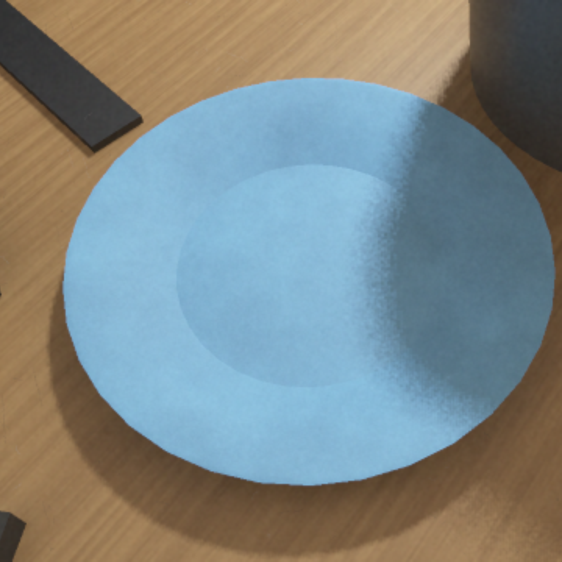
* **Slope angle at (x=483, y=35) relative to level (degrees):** 81
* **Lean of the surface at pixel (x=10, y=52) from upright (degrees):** 90
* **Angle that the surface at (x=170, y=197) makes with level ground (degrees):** 20
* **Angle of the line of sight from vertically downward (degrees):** 33
